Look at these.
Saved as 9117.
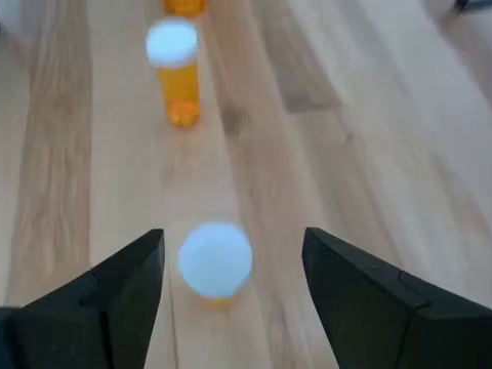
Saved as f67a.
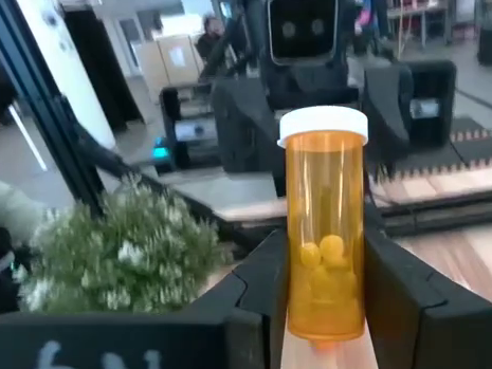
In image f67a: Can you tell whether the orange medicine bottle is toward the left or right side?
right
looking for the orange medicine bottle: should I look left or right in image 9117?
left
